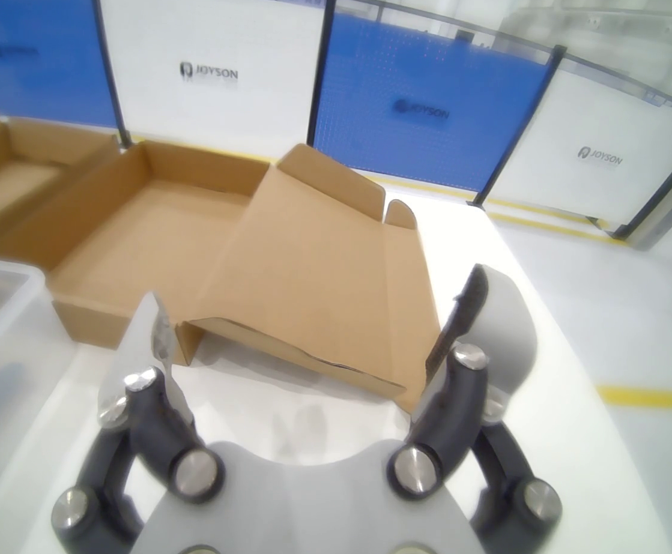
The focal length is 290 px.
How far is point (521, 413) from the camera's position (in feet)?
1.004

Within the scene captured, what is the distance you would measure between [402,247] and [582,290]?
2.349 m

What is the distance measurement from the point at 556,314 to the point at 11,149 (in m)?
2.466

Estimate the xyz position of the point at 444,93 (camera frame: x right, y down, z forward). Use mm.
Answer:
(761, -1291, 2047)

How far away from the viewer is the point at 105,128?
2.172 m

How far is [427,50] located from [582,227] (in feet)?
7.518

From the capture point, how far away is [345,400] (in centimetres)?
27.6

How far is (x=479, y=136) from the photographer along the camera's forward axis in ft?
7.469

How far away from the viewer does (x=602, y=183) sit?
2596 millimetres

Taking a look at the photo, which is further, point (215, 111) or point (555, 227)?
point (555, 227)

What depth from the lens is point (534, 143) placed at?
234.5 centimetres

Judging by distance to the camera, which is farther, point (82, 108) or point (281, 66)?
point (82, 108)

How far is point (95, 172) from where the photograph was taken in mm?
350

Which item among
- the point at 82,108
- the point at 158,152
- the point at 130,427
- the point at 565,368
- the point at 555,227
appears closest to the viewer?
the point at 130,427

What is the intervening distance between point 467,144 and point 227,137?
1902 mm

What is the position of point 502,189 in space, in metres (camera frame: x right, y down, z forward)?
(1.482, -0.775, 2.633)

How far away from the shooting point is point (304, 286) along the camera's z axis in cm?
31.5

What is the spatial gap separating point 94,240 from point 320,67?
6.829 feet

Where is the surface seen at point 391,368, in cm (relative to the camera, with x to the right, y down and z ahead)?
(5.7, 9.4, 30.4)

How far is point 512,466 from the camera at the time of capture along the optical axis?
0.249 feet

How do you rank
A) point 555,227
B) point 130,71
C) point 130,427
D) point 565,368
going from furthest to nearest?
point 555,227 > point 130,71 > point 565,368 > point 130,427

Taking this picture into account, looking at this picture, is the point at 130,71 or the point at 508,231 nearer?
the point at 130,71

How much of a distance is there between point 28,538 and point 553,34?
2951 mm
